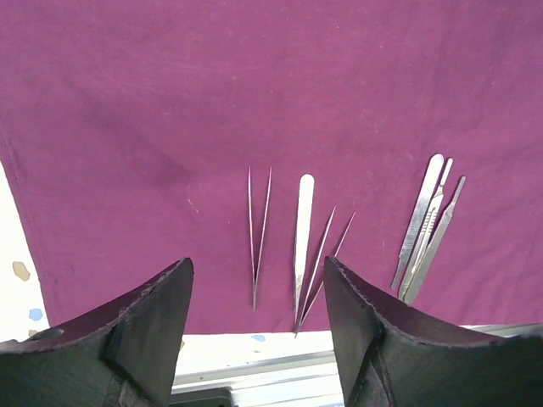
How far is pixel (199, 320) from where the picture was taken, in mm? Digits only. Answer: 298
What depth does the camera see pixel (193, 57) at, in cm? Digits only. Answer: 21.5
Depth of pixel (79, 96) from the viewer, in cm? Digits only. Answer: 21.9
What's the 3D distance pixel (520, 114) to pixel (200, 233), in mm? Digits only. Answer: 261
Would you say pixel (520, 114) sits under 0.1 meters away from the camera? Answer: Nope
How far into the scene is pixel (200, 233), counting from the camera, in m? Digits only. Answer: 0.264
